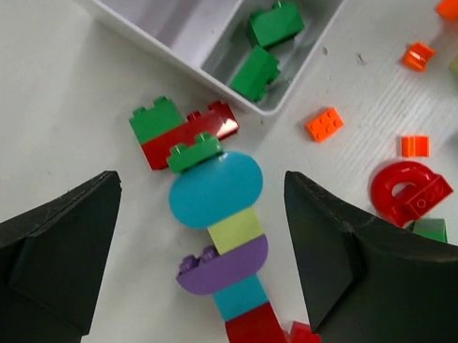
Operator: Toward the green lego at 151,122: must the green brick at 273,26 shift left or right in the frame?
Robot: left
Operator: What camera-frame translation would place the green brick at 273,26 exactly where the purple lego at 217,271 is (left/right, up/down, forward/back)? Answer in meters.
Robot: 0.036m left, 0.156m down, 0.006m back
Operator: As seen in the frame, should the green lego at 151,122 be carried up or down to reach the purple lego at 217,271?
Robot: down
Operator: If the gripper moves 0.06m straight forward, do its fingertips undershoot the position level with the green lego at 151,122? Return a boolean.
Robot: true
